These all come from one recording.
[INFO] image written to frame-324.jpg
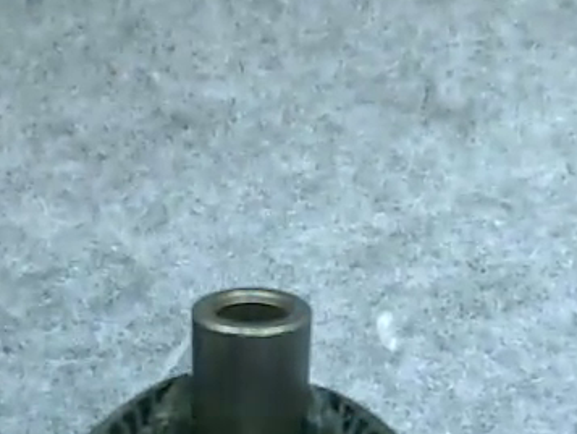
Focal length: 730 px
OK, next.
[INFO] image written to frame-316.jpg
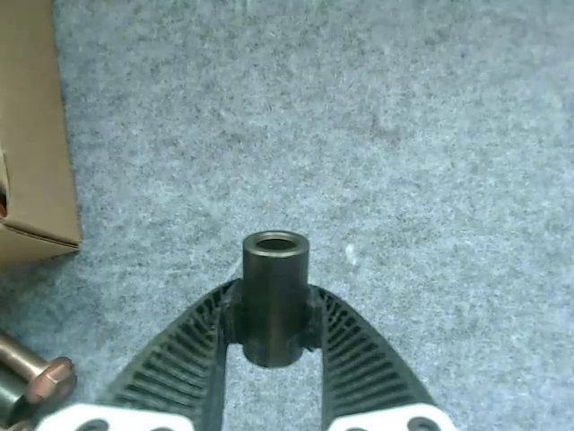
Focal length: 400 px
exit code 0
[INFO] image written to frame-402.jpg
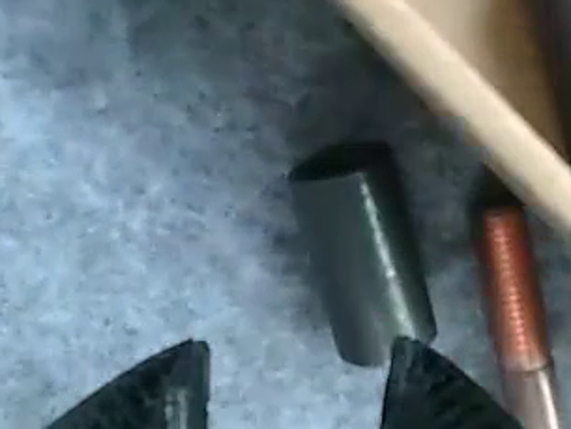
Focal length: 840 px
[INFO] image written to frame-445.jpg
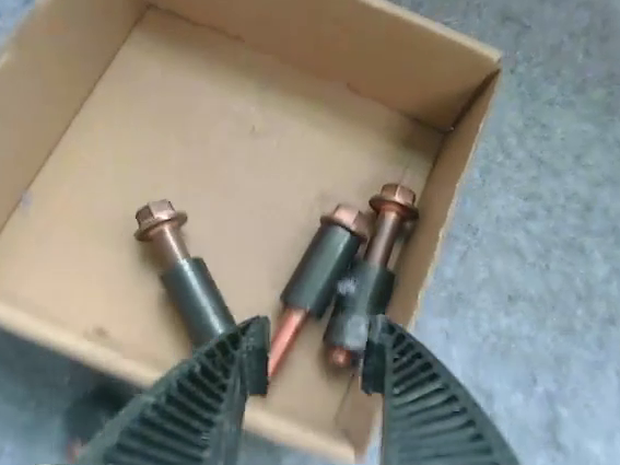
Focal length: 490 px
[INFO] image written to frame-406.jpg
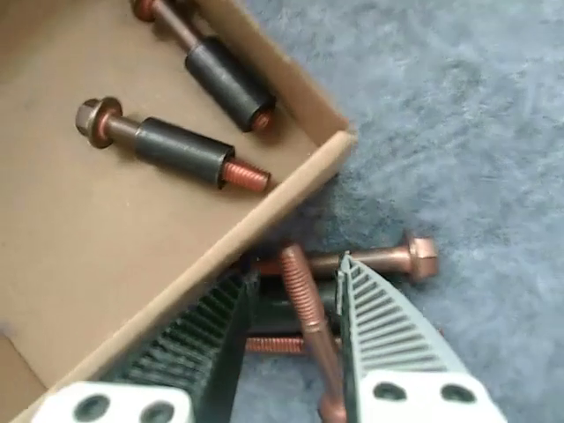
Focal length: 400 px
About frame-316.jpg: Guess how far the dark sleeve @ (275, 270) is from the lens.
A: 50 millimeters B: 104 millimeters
B
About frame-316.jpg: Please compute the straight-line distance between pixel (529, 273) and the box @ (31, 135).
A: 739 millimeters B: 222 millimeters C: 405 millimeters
B
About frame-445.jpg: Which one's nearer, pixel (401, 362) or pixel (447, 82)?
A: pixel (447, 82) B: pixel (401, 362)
B
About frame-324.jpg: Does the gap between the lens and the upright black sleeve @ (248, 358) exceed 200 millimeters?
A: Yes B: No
B
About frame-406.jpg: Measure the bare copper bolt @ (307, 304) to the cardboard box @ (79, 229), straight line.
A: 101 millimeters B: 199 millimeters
A
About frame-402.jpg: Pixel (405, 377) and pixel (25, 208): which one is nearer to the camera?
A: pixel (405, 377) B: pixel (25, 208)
A
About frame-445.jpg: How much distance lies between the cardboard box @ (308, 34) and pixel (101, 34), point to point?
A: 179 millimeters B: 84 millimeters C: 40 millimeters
B
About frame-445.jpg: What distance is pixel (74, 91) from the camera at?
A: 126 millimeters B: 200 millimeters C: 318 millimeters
B
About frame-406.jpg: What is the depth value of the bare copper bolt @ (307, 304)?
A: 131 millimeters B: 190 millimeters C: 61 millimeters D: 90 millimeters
A
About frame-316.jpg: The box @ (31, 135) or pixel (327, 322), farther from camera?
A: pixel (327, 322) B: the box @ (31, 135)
B
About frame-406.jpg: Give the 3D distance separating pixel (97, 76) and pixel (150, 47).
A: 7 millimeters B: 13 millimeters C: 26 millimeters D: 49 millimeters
C
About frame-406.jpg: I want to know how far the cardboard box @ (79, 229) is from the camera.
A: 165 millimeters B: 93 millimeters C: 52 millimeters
A
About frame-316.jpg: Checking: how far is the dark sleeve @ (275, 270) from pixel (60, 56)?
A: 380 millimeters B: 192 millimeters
B
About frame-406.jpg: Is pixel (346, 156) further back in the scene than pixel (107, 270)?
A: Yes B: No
B
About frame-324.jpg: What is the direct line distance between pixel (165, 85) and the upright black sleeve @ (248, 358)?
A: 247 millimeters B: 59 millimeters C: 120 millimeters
C
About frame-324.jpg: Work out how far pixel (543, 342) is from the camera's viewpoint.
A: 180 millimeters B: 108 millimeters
A
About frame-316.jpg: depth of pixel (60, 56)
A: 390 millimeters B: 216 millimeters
B
